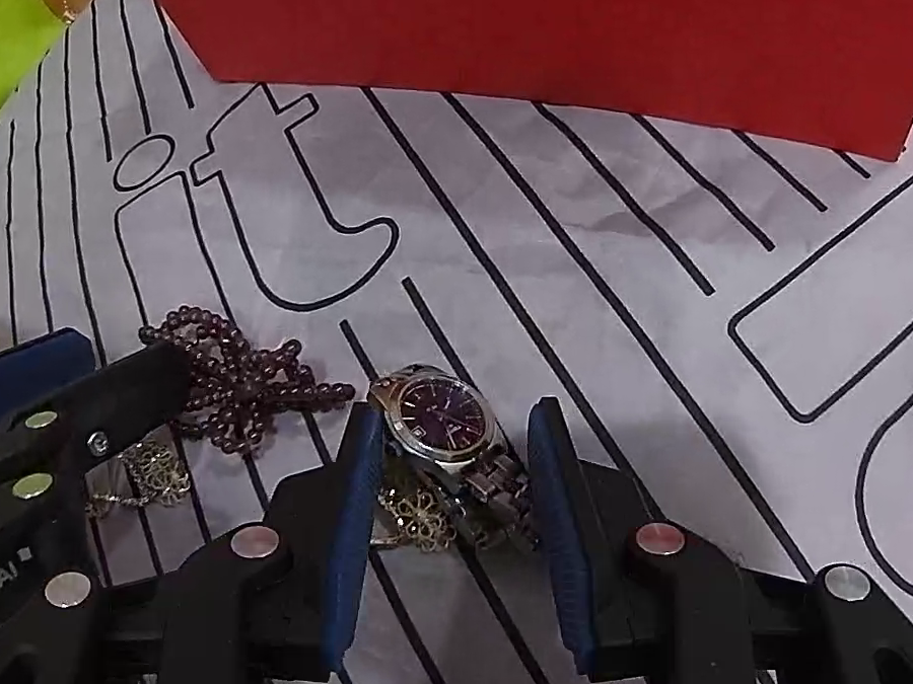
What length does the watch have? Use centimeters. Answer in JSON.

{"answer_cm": 4.5}

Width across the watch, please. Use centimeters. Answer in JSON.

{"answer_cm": 1.9}

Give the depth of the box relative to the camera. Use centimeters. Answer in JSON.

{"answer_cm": 11.9}

